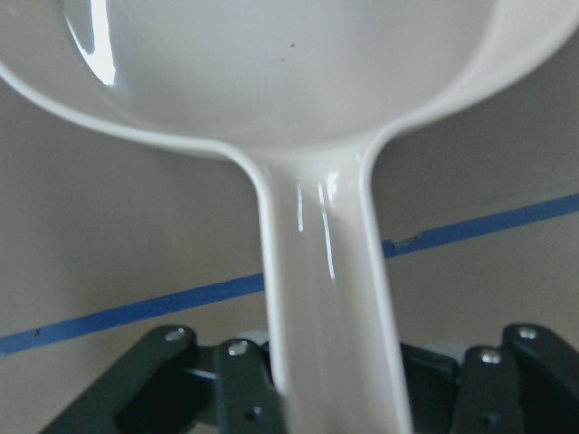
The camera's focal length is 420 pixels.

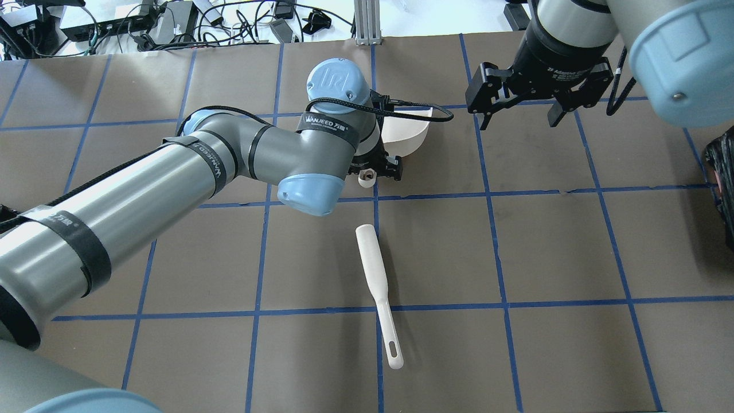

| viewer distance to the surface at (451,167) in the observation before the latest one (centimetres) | 22.6 |
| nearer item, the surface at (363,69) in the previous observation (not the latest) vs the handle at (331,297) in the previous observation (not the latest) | handle at (331,297) in the previous observation (not the latest) |
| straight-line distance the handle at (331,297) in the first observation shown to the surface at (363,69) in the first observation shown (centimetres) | 12.8 |
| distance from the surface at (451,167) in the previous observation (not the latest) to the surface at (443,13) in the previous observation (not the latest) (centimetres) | 7.7 |
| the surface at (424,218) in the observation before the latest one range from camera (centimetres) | 22.8 |
